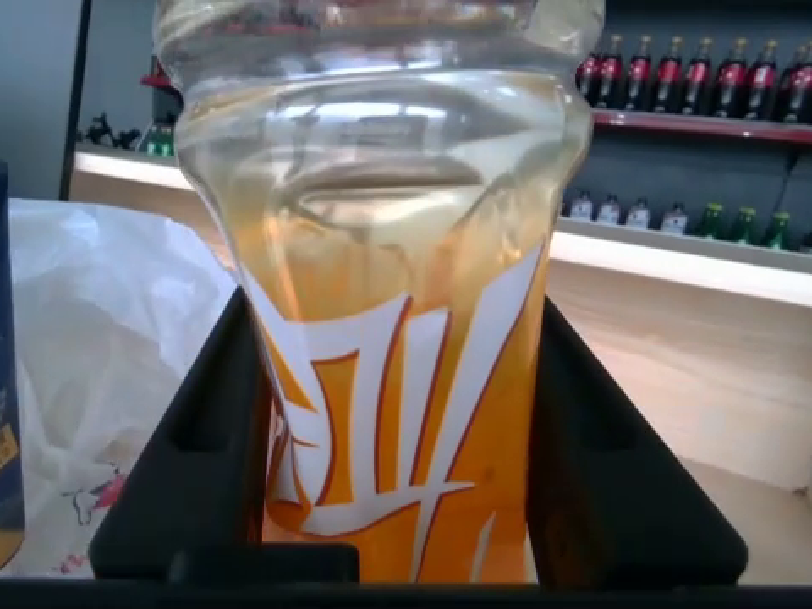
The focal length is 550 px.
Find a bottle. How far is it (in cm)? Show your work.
Pixel: (669, 76)
Edge pixels: (664, 112), (676, 38)
Size in the image = √((676 − 664)² + (112 − 38)²) = 75 px
Real size ≈ 19.7 cm
Depth = focal length × real size ÷ size in the image = 550 × 19.7 ÷ 75 = 144.5 cm
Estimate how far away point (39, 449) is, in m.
0.322
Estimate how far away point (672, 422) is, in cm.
45.2
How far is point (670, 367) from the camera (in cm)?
44.6
